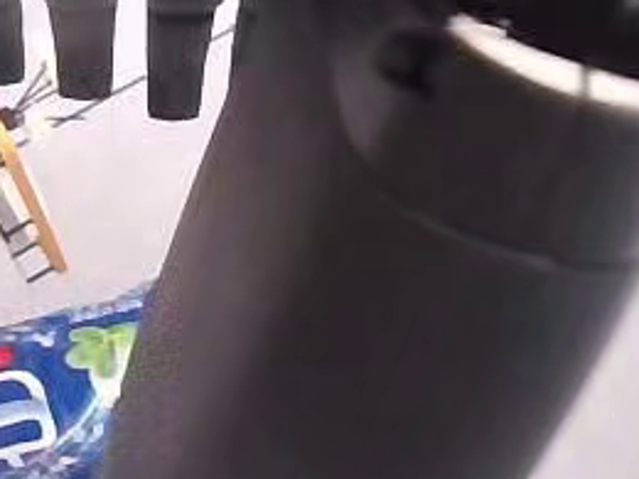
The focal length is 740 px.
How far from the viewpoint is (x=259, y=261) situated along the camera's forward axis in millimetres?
71

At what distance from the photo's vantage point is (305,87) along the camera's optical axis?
0.201 feet

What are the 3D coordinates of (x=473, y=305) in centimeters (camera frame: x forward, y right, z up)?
(6.7, 1.3, -0.5)

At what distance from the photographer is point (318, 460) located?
0.262ft

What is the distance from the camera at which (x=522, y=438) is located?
8.1cm

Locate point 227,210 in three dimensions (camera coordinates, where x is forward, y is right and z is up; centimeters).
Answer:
(7.3, -0.9, 0.3)

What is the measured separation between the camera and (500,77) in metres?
0.055

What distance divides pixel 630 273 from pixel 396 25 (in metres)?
0.032

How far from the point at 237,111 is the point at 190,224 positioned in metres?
0.016

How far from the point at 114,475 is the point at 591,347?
59mm

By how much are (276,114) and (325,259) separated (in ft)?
0.044

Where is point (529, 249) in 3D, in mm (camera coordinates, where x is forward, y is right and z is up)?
(64, 17, 0)

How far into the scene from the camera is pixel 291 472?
0.267ft

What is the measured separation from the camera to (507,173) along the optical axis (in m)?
0.059

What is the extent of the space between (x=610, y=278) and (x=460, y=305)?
1.3 cm

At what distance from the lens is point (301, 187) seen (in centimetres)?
6.5

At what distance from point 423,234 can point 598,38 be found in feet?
0.068

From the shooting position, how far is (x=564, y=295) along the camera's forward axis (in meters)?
0.069
